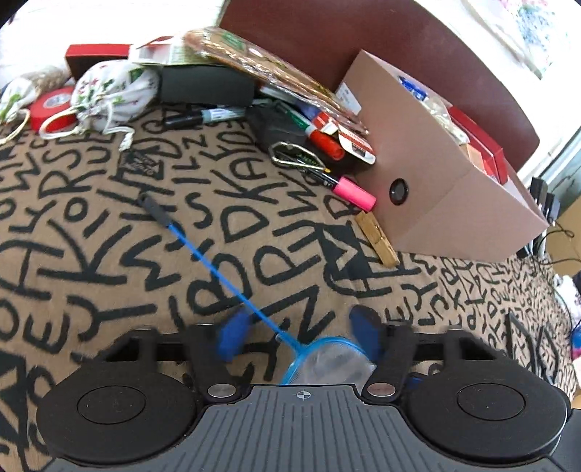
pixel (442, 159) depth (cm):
19.4
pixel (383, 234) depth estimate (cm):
24.5
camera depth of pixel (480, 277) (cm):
31.1
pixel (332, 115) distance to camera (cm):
25.1
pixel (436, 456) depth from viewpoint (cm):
3.7
